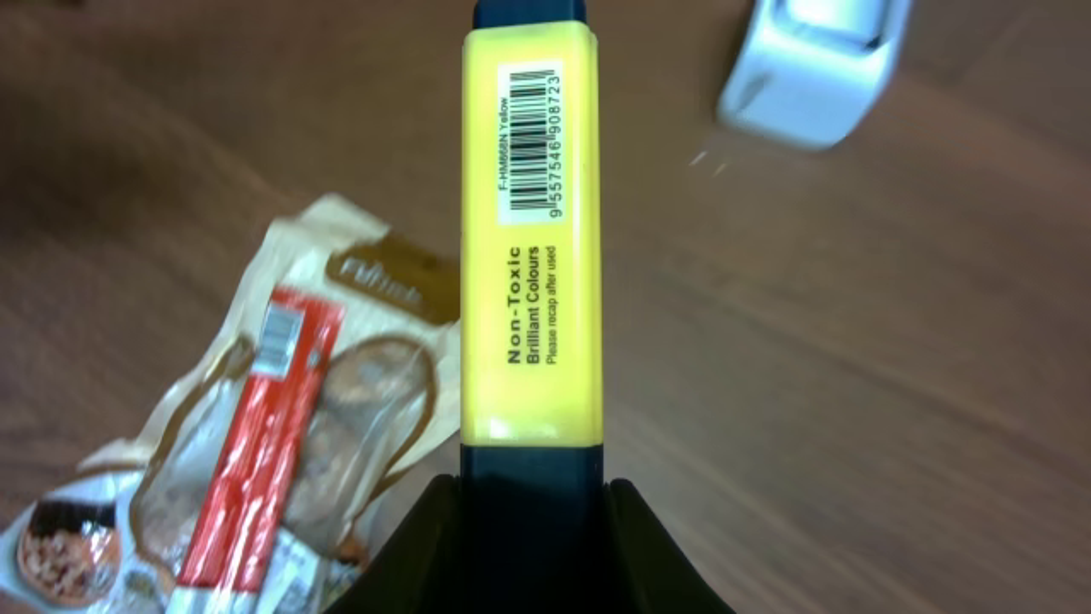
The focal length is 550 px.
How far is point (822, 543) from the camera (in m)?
0.273
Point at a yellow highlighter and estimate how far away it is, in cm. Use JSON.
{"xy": [532, 261], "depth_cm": 8.8}
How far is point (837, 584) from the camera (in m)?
0.266
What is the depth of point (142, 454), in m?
0.237
